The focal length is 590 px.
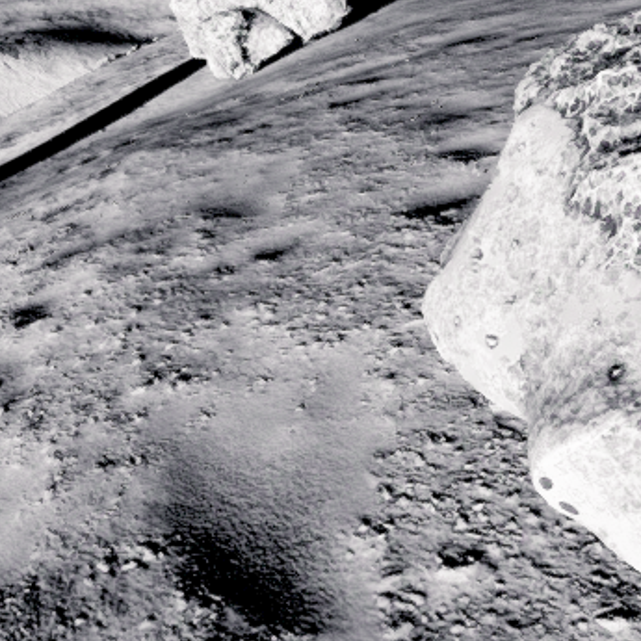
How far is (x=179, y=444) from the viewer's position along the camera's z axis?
10.9 ft

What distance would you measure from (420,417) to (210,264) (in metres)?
2.76

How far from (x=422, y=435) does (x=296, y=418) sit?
721 mm

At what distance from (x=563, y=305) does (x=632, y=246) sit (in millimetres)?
354

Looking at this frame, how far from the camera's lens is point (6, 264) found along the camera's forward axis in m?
7.43

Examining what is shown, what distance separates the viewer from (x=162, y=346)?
13.8ft

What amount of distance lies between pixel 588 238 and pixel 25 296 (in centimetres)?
546

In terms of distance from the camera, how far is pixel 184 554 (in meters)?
2.69

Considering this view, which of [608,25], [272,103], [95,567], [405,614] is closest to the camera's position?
[405,614]

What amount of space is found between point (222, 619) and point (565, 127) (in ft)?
8.38

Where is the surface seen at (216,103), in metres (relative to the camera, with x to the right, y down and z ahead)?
(-2.20, -4.78, 13.53)

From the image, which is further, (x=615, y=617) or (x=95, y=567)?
(x=95, y=567)

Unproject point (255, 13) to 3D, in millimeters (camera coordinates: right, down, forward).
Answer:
(-1715, -8569, 17071)

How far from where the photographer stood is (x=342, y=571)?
2.35 m

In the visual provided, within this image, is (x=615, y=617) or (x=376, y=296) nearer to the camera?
(x=615, y=617)

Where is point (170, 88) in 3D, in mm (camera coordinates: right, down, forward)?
(-5122, -8126, 21743)

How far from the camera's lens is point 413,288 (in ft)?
12.4

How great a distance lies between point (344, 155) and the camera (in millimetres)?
6335

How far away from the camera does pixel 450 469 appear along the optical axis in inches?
101

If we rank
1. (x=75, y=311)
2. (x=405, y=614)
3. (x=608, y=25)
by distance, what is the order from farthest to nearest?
(x=75, y=311)
(x=608, y=25)
(x=405, y=614)

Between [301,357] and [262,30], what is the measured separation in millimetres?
15802

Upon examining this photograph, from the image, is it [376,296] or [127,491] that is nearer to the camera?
[127,491]

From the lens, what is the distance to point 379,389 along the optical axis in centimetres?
313
